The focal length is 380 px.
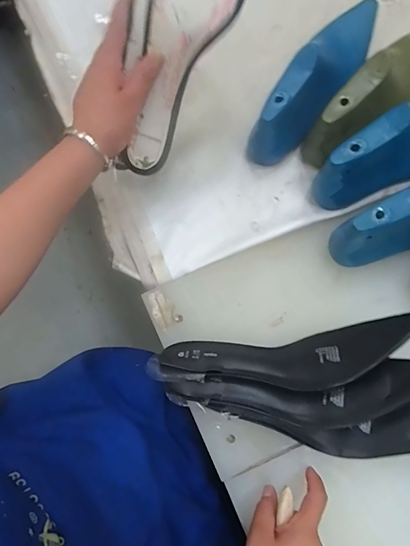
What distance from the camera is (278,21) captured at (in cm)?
61.5

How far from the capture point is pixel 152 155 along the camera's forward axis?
0.457 m

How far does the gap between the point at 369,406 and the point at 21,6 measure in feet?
2.588

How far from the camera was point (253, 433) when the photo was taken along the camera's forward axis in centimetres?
42.4

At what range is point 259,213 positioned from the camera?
517mm

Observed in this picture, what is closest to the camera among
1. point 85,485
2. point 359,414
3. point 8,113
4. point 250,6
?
point 85,485

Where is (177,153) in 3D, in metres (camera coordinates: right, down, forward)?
(-0.038, -0.164, 0.548)

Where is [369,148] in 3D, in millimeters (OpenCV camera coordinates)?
(188, -140, 453)

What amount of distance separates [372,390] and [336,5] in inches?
23.71

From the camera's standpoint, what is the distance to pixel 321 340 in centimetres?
44.4

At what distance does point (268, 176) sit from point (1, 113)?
1.717 metres

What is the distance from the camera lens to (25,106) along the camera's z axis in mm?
1766

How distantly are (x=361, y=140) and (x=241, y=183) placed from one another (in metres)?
0.154

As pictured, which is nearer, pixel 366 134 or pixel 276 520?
pixel 276 520

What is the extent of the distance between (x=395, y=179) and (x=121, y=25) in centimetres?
36.2

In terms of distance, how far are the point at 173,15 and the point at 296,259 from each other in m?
0.292

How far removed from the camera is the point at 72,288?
4.528 feet

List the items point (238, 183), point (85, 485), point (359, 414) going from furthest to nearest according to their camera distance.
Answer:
point (238, 183) → point (359, 414) → point (85, 485)

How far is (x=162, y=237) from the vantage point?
0.501 metres

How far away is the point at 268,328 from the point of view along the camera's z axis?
1.537ft

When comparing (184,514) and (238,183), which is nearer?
(184,514)

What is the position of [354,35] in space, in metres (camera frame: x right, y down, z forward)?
(0.211, -0.330, 0.574)

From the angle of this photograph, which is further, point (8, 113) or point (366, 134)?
point (8, 113)
